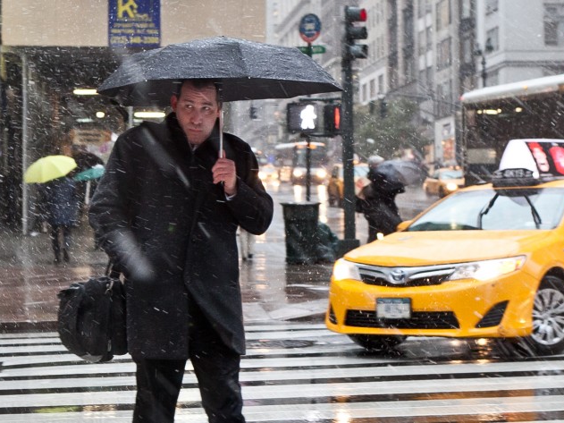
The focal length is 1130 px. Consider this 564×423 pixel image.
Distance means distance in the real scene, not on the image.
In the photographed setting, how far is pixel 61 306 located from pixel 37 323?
7741mm

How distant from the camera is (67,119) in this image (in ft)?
109

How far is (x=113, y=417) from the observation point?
6.99 metres

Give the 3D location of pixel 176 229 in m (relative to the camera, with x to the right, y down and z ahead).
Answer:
(-0.41, 0.07, 4.40)

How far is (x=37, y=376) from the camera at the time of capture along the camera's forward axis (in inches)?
346

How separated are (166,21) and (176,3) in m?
0.46

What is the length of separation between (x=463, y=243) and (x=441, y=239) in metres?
0.33

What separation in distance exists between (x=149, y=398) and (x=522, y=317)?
5.26 metres

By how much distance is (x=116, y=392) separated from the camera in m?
7.97

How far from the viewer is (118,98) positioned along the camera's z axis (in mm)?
5316

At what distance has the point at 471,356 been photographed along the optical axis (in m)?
9.49

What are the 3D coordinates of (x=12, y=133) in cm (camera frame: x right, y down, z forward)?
(-835, -241, 3493)

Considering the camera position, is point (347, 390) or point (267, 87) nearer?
point (267, 87)

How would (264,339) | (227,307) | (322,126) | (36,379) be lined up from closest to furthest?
(227,307), (36,379), (264,339), (322,126)

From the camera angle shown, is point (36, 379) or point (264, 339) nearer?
point (36, 379)

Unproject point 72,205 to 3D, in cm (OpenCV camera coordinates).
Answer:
(-363, -11, 1962)

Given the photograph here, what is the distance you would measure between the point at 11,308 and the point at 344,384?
20.8 feet

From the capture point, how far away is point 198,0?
931 inches

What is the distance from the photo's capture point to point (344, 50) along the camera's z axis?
18.7m

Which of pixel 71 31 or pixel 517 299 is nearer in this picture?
pixel 517 299

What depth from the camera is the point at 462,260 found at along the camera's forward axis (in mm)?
9086

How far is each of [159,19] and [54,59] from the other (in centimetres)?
703

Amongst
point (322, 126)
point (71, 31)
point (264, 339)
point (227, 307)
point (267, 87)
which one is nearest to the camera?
point (227, 307)
